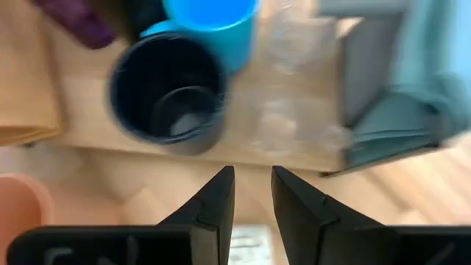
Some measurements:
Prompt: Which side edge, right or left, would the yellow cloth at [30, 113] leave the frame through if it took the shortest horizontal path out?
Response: left

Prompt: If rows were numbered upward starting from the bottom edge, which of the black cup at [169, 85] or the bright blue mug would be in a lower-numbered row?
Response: the black cup

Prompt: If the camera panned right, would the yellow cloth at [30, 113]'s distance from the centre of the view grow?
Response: yes

